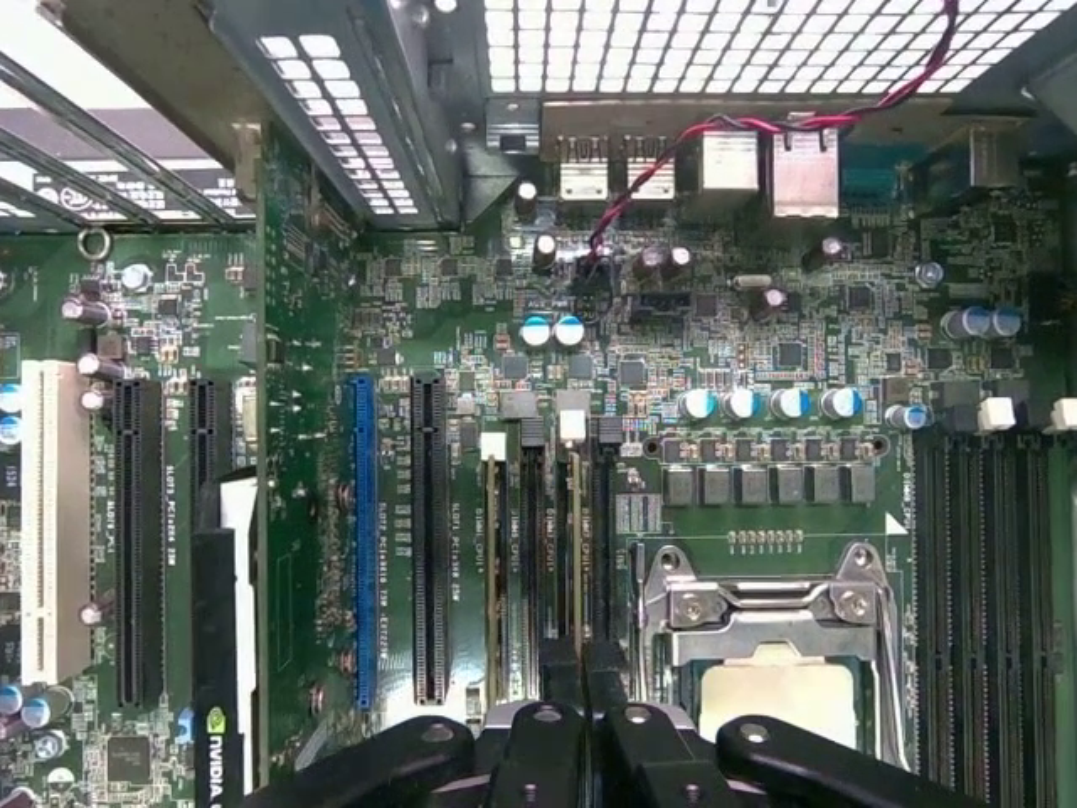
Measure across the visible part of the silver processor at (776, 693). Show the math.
True size ≈ 4.3 cm
Endpoints: (701, 689), (853, 698)
Apparent size = √((853 − 701)² + (698 − 689)²) = 152 px
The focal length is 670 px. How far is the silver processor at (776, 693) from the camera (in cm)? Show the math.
Distance = focal length × true size ÷ apparent size = 670 × 4.3 ÷ 152 = 19.0 cm
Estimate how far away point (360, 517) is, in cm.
18.0
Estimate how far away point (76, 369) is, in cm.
18.0
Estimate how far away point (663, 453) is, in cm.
19.1
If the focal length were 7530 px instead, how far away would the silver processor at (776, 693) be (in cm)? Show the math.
Distance = focal length × true size ÷ apparent size = 7530 × 4.3 ÷ 152 = 213.0 cm
